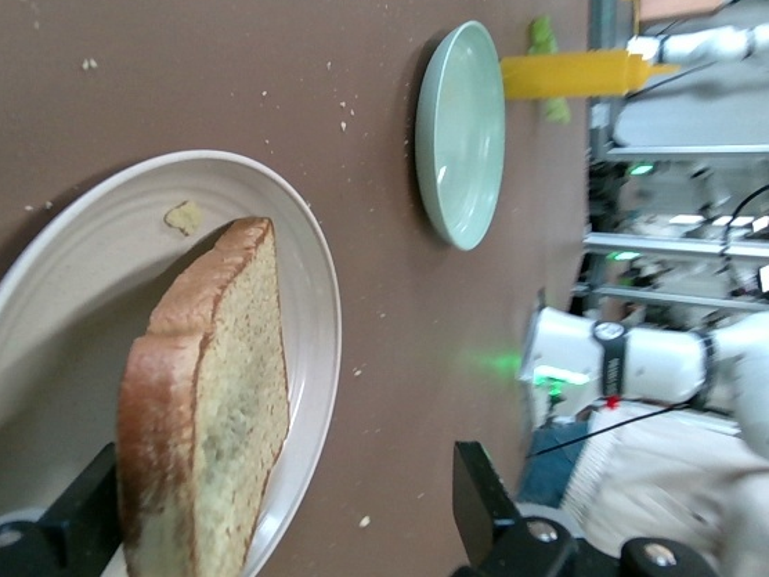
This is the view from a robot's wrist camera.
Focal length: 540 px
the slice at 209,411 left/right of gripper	left
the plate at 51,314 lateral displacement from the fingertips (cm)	left: 8.2
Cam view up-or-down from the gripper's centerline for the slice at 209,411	up
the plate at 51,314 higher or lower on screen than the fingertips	higher
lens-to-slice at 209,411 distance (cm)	14.8
